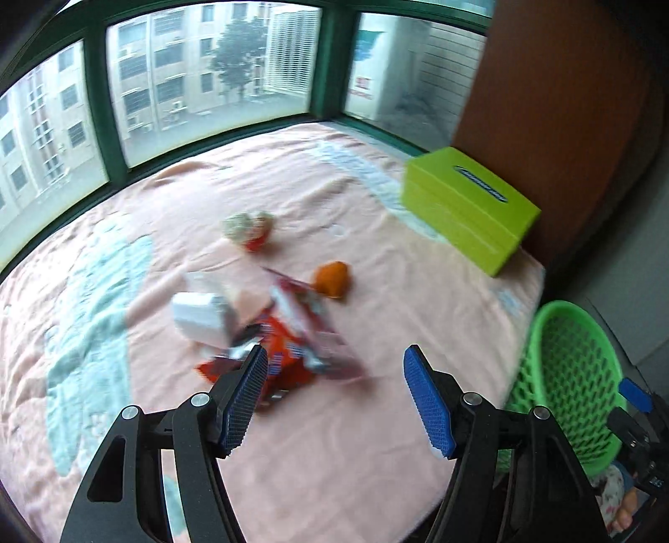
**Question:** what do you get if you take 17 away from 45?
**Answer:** 45 minus 17 is 28.

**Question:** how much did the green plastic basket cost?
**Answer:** can't tell from a photo

**Question:** Are the camera and the pink blanket at 376,266 separated by more than 600 millimeters? True or false?
**Answer:** false

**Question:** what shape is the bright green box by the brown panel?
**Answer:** it's a rectangular box with straight edges.

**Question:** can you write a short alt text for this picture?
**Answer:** a gripper reaches over a cloth-covered surface with wrappers and other small items near a window.

**Question:** Given 90 millimeters, is the spot at 201,318 nearer the camera than that? True or false?
**Answer:** false

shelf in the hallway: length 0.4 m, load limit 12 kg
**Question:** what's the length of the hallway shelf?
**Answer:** 0.4 m

